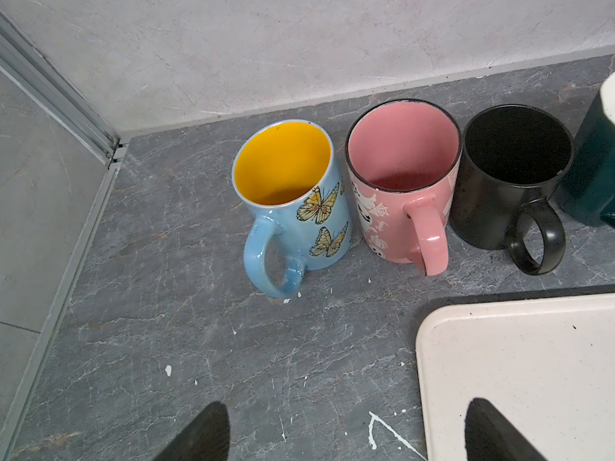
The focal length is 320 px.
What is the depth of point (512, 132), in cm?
27.6
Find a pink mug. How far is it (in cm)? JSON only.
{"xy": [402, 149], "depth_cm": 28.2}
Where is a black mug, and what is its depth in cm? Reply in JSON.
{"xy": [518, 143], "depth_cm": 28.0}
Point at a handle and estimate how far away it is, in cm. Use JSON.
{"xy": [537, 208], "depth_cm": 23.7}
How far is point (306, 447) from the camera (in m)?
0.262
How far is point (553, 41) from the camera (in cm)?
42.5
